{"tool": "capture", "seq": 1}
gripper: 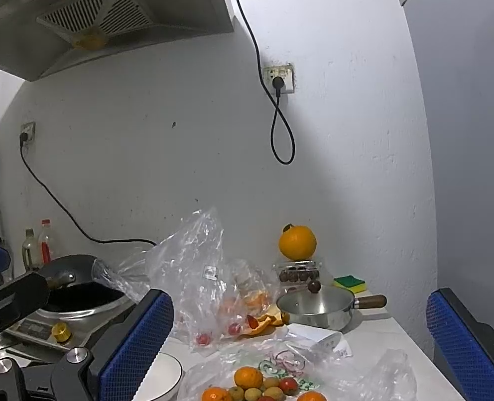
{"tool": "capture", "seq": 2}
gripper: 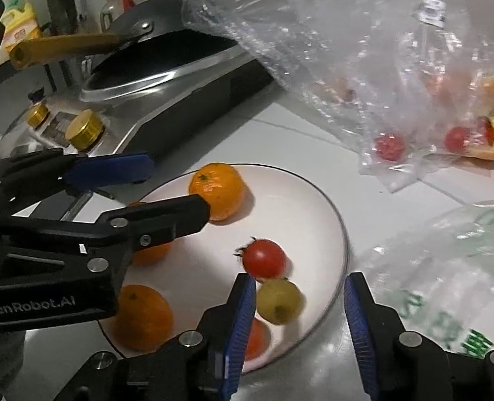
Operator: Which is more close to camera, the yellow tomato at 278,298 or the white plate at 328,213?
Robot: The yellow tomato
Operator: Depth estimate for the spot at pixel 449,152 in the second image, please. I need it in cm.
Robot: Approximately 24.6 cm
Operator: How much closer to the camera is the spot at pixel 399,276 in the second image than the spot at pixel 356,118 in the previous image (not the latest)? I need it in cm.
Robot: 67.6 cm
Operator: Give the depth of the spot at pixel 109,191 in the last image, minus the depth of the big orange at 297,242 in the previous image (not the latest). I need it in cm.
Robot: -42.5 cm
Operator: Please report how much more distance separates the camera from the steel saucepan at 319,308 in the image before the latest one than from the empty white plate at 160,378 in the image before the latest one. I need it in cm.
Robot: Approximately 14.6 cm
